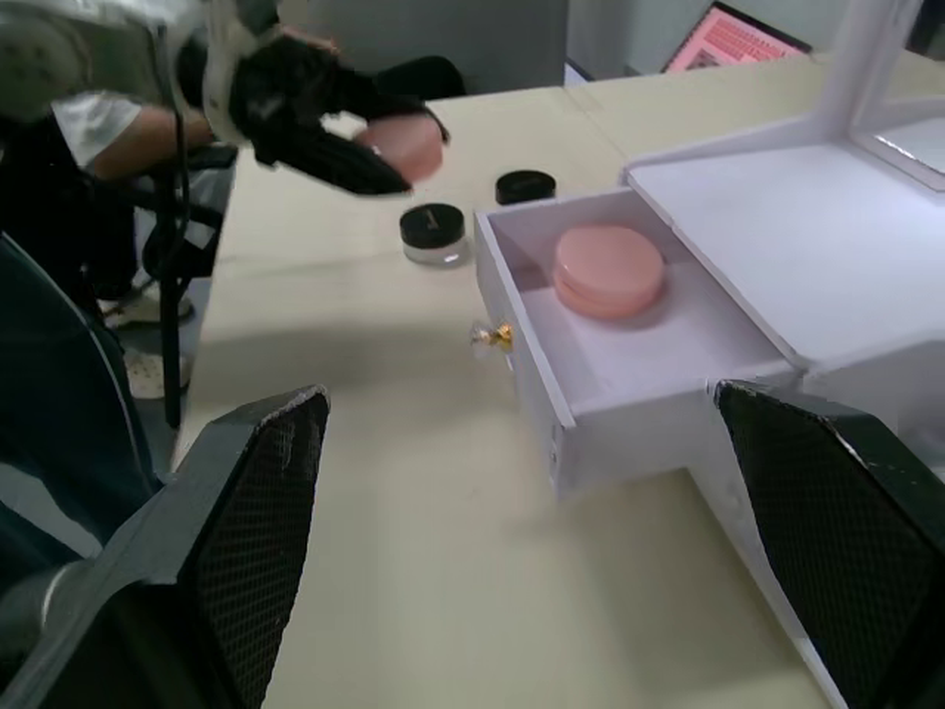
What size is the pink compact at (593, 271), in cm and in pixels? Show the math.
Physical size ≈ 5.2 cm
Edges: (554, 271), (663, 271)
Apparent size = 663 - 554 = 109 px
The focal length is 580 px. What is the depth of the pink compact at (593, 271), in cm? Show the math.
Depth = focal length · physical size / apparent size = 580 · 5.2 / 109 = 27.7 cm
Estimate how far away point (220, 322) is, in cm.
41.7
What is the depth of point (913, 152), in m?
0.294
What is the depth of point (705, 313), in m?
0.281
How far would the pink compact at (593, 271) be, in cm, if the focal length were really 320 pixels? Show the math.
Depth = focal length · physical size / apparent size = 320 · 5.2 / 109 = 15.3 cm
